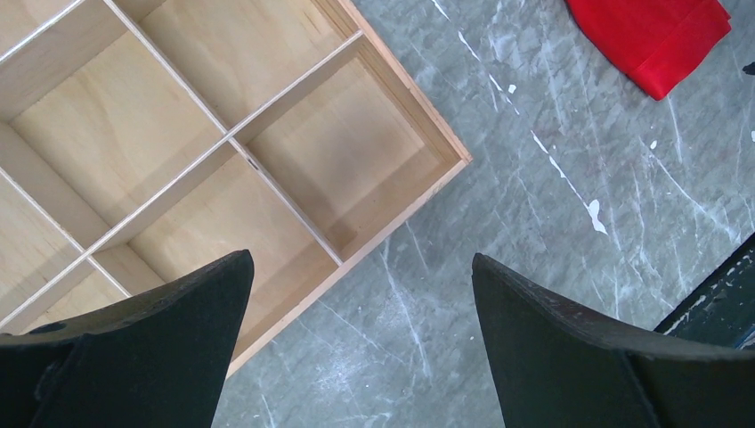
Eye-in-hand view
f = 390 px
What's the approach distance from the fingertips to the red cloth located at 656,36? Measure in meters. 0.227 m.
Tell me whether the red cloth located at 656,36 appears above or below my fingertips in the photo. Above.
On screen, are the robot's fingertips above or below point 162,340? Above.
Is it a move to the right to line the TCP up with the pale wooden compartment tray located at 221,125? No.
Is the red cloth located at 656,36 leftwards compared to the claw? No.
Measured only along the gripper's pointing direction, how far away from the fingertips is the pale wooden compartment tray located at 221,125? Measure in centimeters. 11.1 cm.
